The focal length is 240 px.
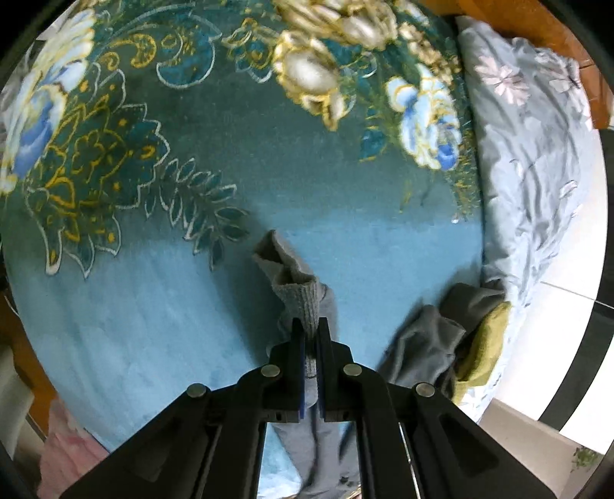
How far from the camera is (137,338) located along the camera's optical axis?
0.20 meters

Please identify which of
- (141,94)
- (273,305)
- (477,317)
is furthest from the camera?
(477,317)

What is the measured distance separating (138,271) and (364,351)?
32.9 centimetres

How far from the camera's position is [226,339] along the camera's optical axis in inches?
9.85

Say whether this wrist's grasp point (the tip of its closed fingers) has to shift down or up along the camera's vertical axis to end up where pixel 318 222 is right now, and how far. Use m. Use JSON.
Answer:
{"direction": "up", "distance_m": 0.081}

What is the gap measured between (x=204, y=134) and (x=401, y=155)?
0.25 metres

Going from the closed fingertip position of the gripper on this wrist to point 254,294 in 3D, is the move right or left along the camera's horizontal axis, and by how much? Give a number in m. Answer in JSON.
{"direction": "left", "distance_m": 0.053}

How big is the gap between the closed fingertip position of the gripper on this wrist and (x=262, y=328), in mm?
145

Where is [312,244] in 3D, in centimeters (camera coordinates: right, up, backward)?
(1.0, 2.2, -26.5)

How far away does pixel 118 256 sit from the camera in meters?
0.18

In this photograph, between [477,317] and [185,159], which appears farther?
[477,317]

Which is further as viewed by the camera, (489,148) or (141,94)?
(489,148)

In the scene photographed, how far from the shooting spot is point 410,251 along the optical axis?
0.33 m

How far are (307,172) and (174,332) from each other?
0.738 ft

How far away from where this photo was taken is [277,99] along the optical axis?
0.655ft

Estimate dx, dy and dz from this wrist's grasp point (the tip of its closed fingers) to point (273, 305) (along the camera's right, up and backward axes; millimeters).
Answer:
(-34, -11, -129)

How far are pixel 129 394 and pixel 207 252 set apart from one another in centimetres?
22.8

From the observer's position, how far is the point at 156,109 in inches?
6.07

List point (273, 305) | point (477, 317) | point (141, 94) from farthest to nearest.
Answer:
point (477, 317) > point (273, 305) > point (141, 94)

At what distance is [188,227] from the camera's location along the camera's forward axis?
0.20 metres

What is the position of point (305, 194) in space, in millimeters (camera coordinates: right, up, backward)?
(2, 74, -244)

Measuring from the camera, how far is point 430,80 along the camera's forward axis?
0.901ft

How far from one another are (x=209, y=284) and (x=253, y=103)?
0.19 metres

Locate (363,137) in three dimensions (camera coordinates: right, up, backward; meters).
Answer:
(0.073, 0.155, -0.252)

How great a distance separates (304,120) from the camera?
21.8cm

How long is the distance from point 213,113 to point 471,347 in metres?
0.52
